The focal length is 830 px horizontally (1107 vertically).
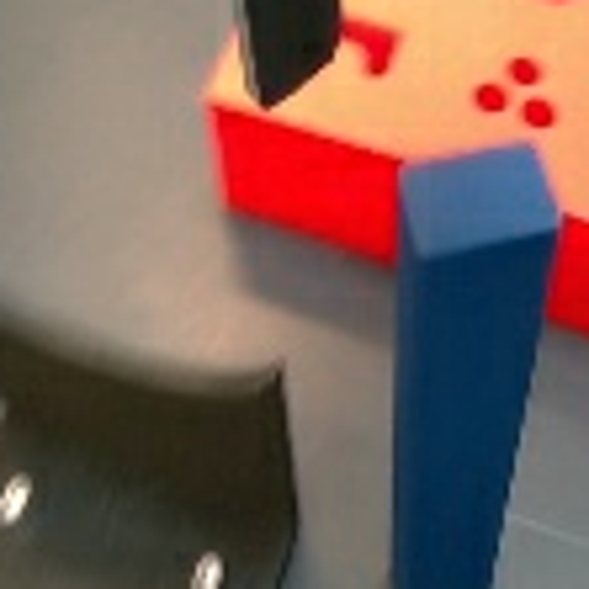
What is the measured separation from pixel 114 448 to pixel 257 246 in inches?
3.92

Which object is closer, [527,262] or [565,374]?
[527,262]

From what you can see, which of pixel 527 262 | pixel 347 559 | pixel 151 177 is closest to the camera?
pixel 527 262

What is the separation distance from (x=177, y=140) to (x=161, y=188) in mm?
24

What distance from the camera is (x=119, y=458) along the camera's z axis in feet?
1.041

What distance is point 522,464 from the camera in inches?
12.30

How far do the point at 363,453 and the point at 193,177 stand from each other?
138 millimetres

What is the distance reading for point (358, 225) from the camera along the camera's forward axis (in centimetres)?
35.7

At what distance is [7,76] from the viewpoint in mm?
443

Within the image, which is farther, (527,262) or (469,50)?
(469,50)

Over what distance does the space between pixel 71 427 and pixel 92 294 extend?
6.6 centimetres

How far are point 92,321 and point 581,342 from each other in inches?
8.10

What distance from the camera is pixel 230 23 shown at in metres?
0.454

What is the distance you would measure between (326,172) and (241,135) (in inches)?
1.49

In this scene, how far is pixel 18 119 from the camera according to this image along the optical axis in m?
0.427

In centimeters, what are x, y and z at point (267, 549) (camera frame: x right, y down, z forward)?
(-0.9, 6.9, 29.7)

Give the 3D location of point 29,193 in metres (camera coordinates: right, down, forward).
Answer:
(-0.119, -0.034, 0.403)

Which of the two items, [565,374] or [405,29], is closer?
[565,374]

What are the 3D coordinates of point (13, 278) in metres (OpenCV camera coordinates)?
(-0.119, -0.004, 0.378)

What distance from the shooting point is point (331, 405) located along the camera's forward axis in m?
0.333

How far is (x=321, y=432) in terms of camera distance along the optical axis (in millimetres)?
327

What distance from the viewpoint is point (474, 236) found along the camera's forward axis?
0.170 meters

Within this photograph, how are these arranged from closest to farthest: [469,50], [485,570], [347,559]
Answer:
[485,570], [347,559], [469,50]
